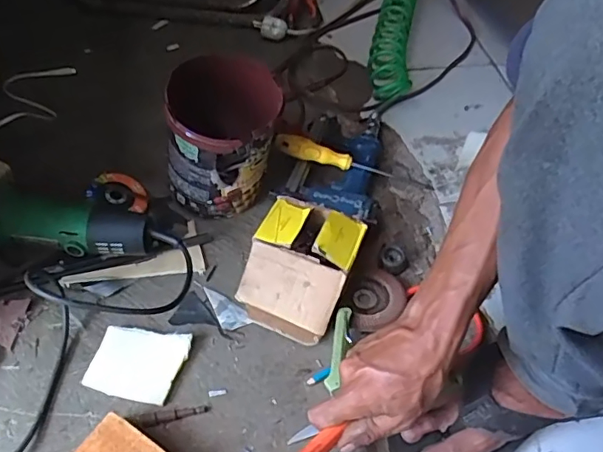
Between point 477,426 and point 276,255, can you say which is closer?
point 477,426

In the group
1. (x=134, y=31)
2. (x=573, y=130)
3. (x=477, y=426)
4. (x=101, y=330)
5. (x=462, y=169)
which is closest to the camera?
(x=573, y=130)

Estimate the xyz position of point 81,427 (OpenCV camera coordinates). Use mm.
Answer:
(-223, 206, 502)

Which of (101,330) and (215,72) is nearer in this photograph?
(101,330)

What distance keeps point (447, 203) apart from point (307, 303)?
0.864 ft

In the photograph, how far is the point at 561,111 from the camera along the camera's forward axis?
0.28 m

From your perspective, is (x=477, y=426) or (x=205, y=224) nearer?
(x=477, y=426)

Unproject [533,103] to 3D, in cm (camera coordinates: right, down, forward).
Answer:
(11.8, -6.2, 28.9)

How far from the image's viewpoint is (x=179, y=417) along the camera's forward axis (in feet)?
1.71

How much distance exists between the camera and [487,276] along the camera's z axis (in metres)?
0.45

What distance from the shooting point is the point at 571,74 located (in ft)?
0.88

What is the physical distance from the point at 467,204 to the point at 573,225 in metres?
0.15

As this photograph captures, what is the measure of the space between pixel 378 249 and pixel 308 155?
159 mm

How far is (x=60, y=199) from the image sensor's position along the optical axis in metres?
0.63

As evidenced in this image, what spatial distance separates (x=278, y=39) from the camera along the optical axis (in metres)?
0.94

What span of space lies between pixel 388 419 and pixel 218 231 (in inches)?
13.21

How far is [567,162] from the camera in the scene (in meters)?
0.30

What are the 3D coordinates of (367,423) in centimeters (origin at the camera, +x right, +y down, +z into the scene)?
(5.5, 16.9, 44.9)

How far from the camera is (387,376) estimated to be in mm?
442

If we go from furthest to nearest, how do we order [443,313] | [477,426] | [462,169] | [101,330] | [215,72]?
[462,169] → [215,72] → [101,330] → [477,426] → [443,313]

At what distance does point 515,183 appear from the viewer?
33.9 centimetres

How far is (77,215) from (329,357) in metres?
0.34

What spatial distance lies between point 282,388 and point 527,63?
15.65 inches
